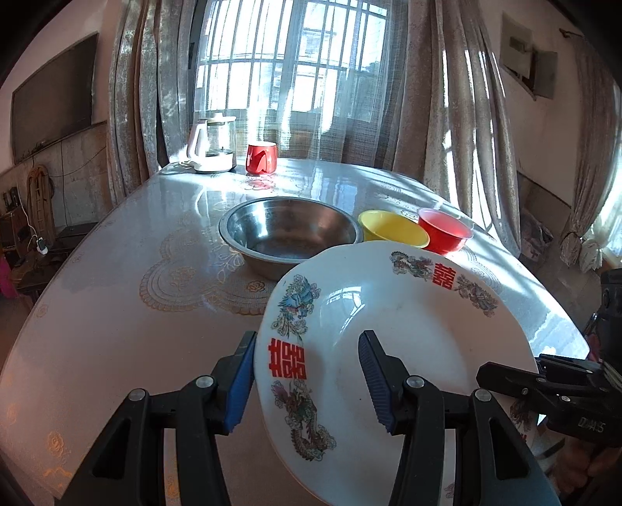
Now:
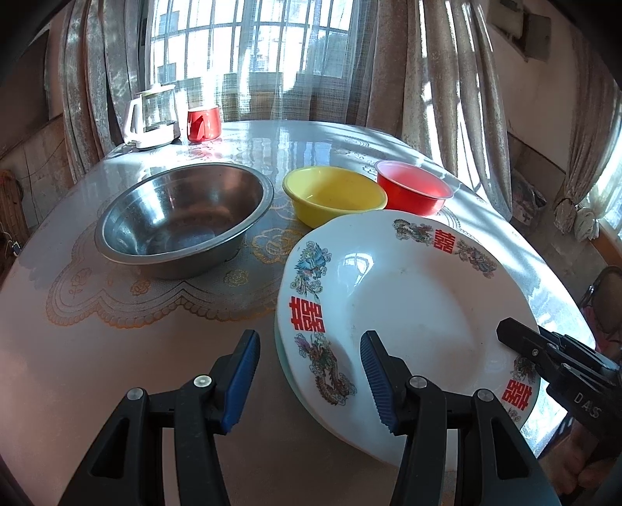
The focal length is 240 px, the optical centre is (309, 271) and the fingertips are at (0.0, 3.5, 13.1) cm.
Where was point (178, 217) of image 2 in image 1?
[277, 236]
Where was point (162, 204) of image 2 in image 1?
[268, 223]
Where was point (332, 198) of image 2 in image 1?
[388, 235]
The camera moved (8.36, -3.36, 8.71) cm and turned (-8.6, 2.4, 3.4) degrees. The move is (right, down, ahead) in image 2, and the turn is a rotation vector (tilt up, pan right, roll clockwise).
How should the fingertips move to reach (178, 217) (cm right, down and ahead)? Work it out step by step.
In image 1: (277, 236)
Lens distortion: too large to triangulate
Estimated depth ≈ 24.2 cm
Right of the camera ≈ -15.2 cm
Down from the camera ≈ -6.3 cm
From the fingertips = (right, down, depth) − fingertips = (-15.2, -6.3, 24.2) − (0.0, 3.5, 13.1) = (-15.2, -9.8, 11.1) cm
Between the fingers? no
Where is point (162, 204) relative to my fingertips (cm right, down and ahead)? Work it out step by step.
In image 1: (268, 223)
Lens distortion: too large to triangulate
Estimated depth ≈ 22.8 cm
Right of the camera ≈ -16.7 cm
Down from the camera ≈ -7.6 cm
From the fingertips = (right, down, depth) − fingertips = (-16.7, -7.6, 22.8) − (0.0, 3.5, 13.1) = (-16.7, -11.1, 9.7) cm
Between the fingers? no
